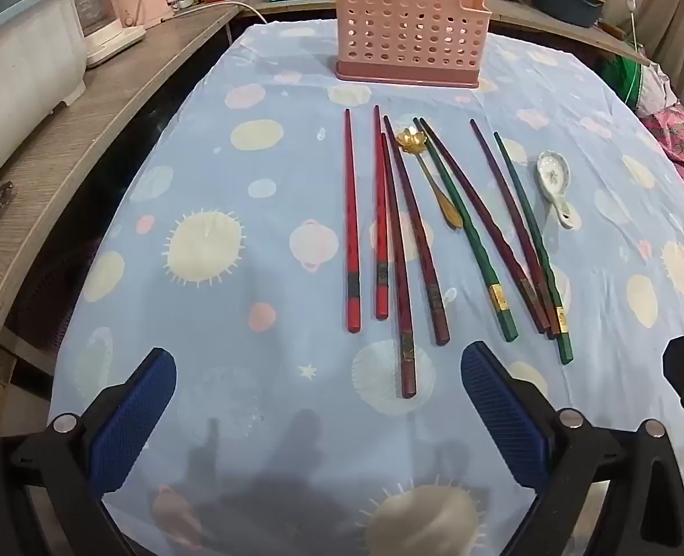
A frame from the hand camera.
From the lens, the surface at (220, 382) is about 19.5 centimeters away.
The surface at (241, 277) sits 23.3 centimeters from the camera.
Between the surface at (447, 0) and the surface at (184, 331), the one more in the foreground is the surface at (184, 331).
